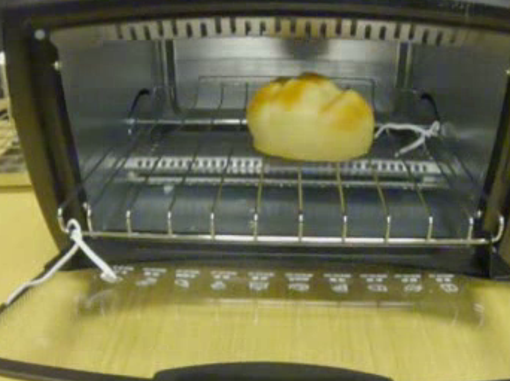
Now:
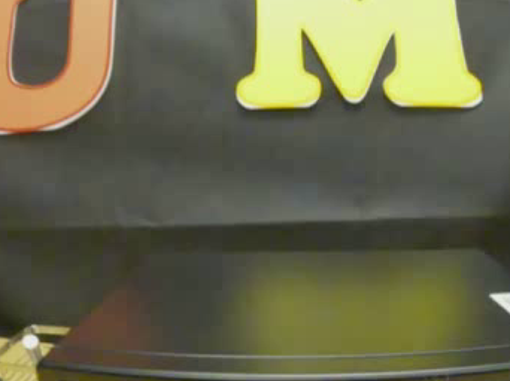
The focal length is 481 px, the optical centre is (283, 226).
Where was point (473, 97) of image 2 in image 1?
out of view
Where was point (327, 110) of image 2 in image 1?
out of view
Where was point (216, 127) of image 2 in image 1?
out of view
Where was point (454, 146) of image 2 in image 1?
out of view
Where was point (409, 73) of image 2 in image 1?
out of view
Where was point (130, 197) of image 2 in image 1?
out of view
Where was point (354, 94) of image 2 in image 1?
out of view
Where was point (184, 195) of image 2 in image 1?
out of view
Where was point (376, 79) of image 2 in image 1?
out of view
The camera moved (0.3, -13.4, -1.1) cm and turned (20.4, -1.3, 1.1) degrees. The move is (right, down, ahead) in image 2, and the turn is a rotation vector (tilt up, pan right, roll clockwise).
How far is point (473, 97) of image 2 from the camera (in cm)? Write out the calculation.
In image 1: out of view, so can't triangulate
Estimated depth ≈ 62.8 cm
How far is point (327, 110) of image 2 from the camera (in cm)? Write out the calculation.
In image 1: out of view, so can't triangulate
Estimated depth ≈ 62.5 cm
